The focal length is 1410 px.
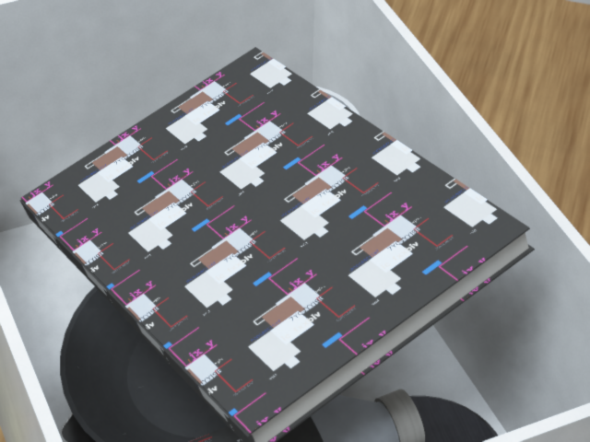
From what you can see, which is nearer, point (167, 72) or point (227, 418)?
point (227, 418)

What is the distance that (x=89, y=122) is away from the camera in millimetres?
859

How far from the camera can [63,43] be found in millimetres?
813

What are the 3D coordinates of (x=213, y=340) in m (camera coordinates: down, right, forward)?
(0.052, -0.036, 0.620)

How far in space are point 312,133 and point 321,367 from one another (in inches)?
6.21

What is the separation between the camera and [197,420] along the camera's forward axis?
0.763 m

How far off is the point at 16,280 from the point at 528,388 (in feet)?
1.048

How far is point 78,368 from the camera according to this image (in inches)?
30.30

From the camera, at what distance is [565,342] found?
26.87 inches

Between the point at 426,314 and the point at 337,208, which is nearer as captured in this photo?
the point at 426,314

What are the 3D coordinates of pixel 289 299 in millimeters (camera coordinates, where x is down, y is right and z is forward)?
(35, -2, 625)

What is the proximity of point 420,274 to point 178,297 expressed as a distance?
4.46 inches

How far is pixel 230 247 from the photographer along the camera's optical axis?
66.2 cm

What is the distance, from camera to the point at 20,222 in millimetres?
889

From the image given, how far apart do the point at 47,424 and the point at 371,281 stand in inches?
6.04

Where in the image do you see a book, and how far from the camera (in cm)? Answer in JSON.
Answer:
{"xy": [272, 241], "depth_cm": 65.7}

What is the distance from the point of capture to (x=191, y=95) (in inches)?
29.95

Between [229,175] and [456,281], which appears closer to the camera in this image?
[456,281]
